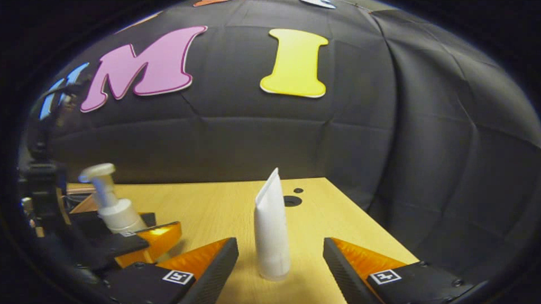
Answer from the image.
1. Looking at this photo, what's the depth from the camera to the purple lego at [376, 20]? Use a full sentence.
I can't answer that: there isn't a purple lego in the photo.
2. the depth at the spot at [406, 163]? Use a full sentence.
In this image, the depth of the spot at [406, 163] is roughly 473mm.
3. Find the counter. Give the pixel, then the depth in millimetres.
[235, 206], 336mm
